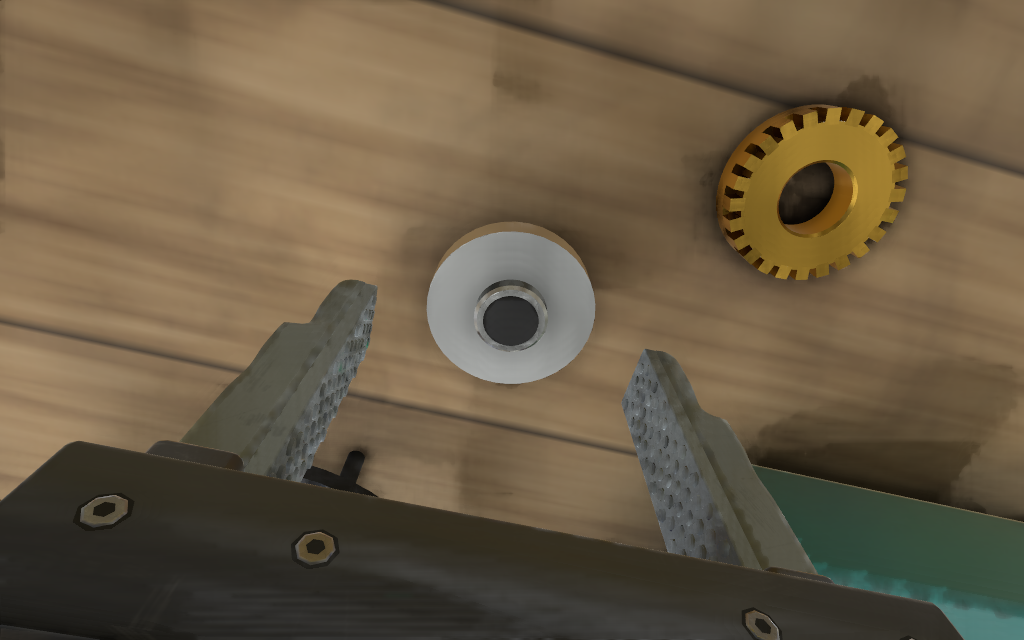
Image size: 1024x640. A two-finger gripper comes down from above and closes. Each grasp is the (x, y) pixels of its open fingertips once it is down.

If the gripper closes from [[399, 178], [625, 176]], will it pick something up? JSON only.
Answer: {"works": false, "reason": "slips"}

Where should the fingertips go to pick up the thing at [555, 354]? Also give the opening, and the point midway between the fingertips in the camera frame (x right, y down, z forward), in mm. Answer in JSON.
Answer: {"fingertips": [[407, 282], [613, 285]], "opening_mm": 77, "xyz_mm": [-1, -13, 198]}

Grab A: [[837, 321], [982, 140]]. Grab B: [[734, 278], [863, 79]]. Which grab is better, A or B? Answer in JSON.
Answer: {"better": "B", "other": "misses"}

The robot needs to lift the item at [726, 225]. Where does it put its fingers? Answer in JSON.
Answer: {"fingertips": [[738, 286], [878, 78]]}

